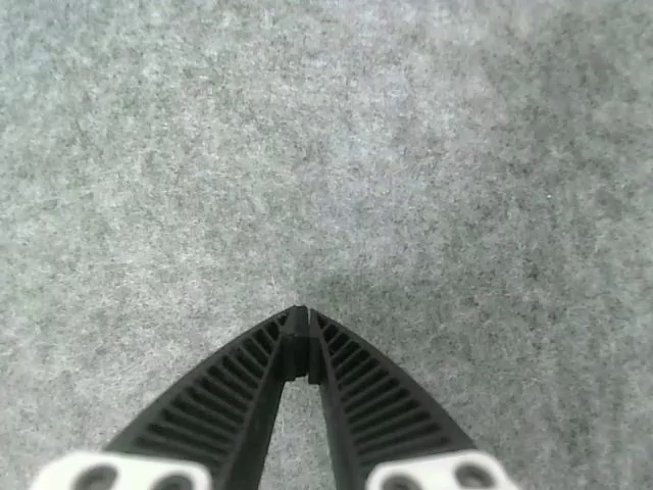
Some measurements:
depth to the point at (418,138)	142 mm
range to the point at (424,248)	138 mm
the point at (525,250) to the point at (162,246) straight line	110 mm
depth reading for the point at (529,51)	143 mm
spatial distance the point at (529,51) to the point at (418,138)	44 mm
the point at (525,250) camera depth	137 mm
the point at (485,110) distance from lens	142 mm
